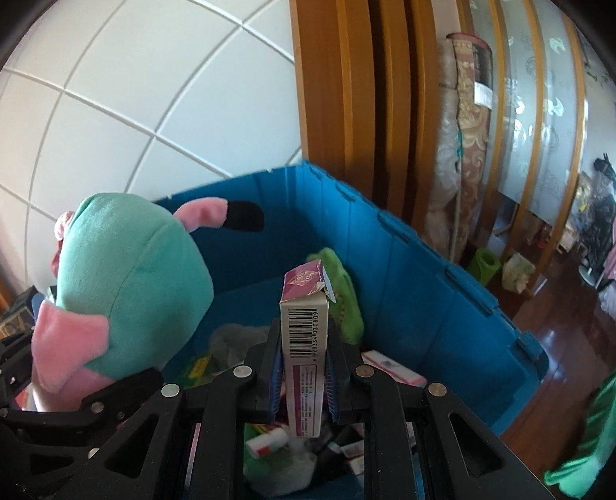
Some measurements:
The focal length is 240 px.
Question: Depth reading at the spot at pixel column 375, row 300 in cm? Just the number.
Answer: 35.9

Question: Is the spot at pixel column 475, row 266 nearer the camera than the spot at pixel column 299, row 450 is?
Answer: no

Question: Does the spot at pixel column 297, row 208 appear deeper in the image than the spot at pixel column 468, row 205?
Answer: no

Question: In terms of depth, which comes first from the camera: the spot at pixel column 342, row 295 or the spot at pixel column 272, row 87?
Answer: spot at pixel column 342, row 295

